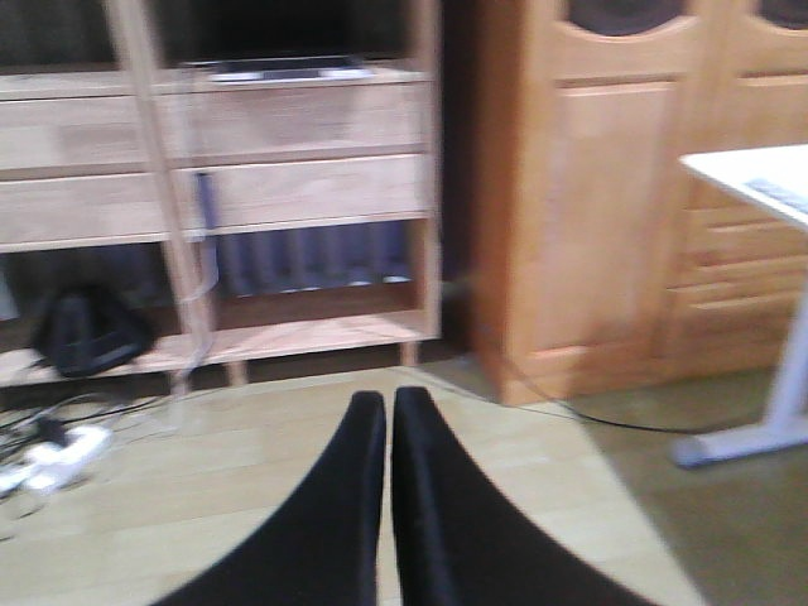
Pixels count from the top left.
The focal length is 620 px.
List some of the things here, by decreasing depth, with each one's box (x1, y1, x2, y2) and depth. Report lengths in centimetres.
wooden cabinet: [472, 0, 808, 403]; 138.3 cm
white power strip: [21, 425, 112, 495]; 135.5 cm
wooden shelf unit: [0, 0, 439, 380]; 126.3 cm
white desk: [672, 145, 808, 467]; 97.7 cm

